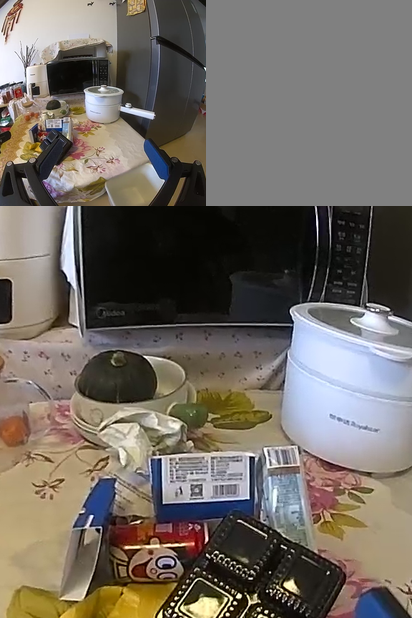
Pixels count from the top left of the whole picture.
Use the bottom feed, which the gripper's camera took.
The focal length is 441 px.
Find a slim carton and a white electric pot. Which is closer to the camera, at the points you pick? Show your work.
Slim carton: pixel (286, 493), depth ~ 36.5 cm
White electric pot: pixel (367, 390), depth ~ 46.5 cm
Depths: 36.5 < 46.5
Answer: slim carton
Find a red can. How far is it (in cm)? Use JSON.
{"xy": [156, 551], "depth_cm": 35.5}
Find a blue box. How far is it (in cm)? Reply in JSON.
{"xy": [202, 487], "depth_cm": 38.2}
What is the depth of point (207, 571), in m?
0.313
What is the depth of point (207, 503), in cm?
38.3
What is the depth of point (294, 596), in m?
0.297
